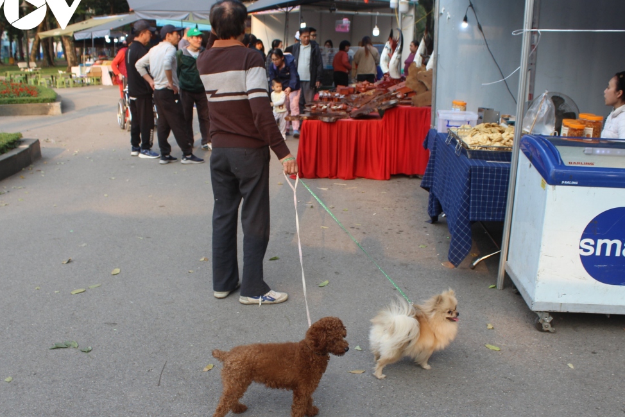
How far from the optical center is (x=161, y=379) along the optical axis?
3.38 m

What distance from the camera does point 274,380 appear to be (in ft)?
9.30

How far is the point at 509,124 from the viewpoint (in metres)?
6.48

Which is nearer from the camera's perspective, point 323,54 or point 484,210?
point 484,210

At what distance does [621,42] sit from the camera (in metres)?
7.44

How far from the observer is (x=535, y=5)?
24.9 feet

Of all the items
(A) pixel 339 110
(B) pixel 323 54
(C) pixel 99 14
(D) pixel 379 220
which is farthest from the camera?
(C) pixel 99 14

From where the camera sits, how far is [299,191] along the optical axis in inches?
312

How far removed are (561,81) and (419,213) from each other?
2.94 m

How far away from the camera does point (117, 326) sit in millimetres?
4038

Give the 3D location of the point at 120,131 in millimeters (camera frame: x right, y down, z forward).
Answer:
(-4508, -1813, 13249)

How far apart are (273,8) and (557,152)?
14438 mm

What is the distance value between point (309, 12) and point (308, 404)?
18752 mm

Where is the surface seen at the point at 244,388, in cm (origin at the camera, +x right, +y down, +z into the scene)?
(-34, 91, 282)

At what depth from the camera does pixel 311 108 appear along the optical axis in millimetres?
8546

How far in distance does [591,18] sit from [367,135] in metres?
3.34

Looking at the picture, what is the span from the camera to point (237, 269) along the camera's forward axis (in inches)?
177

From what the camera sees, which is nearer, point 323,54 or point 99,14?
point 323,54

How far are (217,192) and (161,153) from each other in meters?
5.72

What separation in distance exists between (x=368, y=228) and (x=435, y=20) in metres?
3.03

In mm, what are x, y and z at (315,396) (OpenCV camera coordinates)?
(17, 1089, 3227)

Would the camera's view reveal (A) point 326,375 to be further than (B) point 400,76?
No

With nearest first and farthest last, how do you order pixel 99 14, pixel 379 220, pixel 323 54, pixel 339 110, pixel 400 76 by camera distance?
pixel 379 220, pixel 339 110, pixel 400 76, pixel 323 54, pixel 99 14
